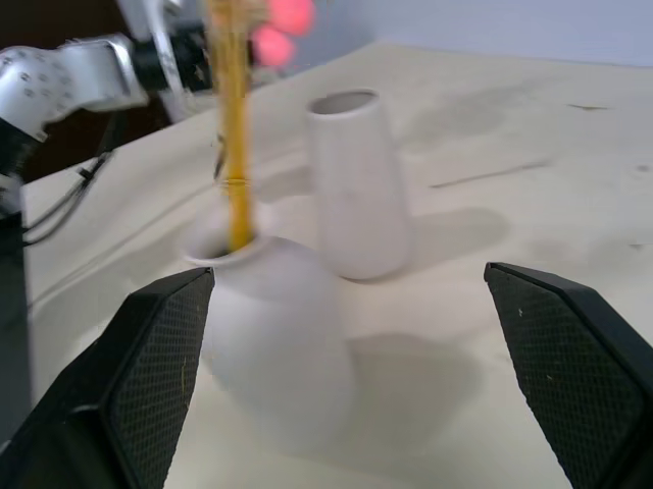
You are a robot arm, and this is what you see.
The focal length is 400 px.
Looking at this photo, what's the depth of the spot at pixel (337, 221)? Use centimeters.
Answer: 29.8
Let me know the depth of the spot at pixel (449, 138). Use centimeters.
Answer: 49.1
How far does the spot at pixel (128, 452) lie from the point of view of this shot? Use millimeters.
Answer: 59
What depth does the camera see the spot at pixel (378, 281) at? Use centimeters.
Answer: 32.4
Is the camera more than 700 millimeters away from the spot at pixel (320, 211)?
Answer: no
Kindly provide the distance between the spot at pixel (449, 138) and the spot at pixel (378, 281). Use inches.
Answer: 10.1
